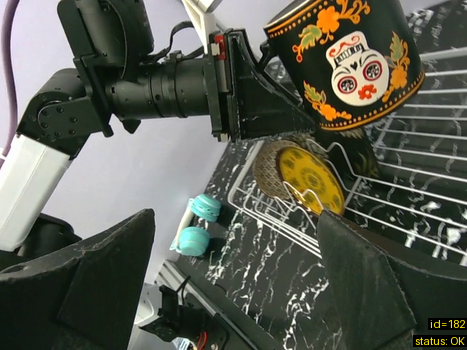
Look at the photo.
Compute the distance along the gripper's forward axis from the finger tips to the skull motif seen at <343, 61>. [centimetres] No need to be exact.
13 centimeters
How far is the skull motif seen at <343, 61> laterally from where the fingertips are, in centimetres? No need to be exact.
right 9 centimeters
